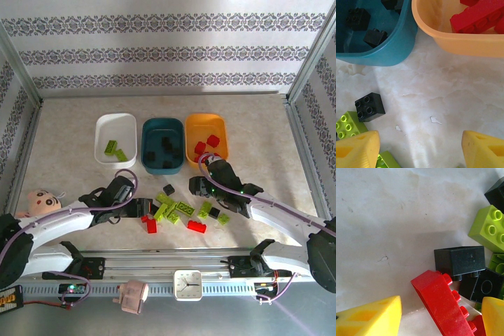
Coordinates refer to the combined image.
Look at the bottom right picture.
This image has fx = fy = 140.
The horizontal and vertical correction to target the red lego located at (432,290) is 0.6 cm left and 0.8 cm up.
